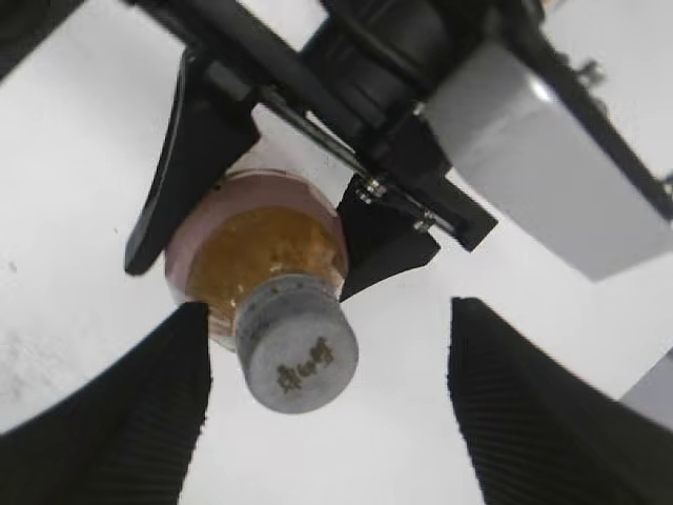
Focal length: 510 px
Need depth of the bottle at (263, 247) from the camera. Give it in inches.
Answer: Depth: 6.2 in.
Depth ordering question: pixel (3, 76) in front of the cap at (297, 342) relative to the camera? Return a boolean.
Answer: false
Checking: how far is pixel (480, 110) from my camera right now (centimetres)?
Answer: 9.9 cm or so.
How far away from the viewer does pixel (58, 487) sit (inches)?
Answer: Roughly 2.3 in from the viewpoint.
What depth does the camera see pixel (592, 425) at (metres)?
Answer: It's roughly 0.072 m from the lens.
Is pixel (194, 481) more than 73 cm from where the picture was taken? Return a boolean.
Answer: false
